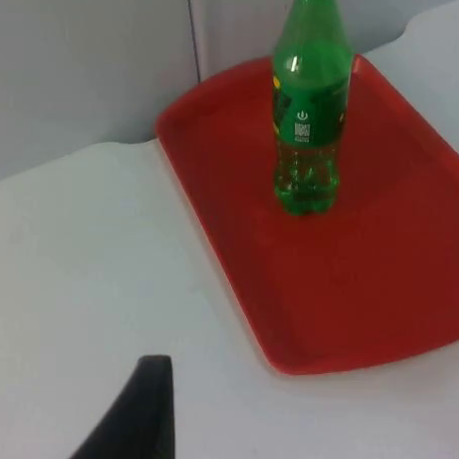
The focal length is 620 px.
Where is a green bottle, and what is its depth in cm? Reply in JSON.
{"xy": [312, 56], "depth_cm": 45.9}
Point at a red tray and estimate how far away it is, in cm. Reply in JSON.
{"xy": [378, 281], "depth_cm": 53.9}
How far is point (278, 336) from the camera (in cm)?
51.2
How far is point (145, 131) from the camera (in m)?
0.710
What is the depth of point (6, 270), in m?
0.598
